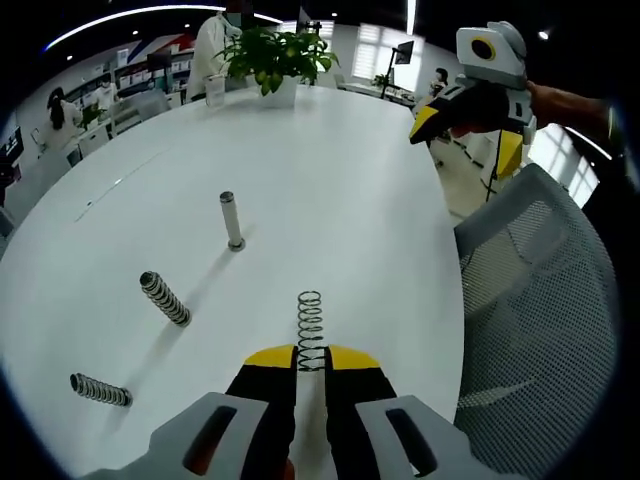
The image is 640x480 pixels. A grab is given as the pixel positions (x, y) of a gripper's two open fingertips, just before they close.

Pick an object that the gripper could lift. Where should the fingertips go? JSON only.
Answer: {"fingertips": [[151, 320], [184, 284]]}

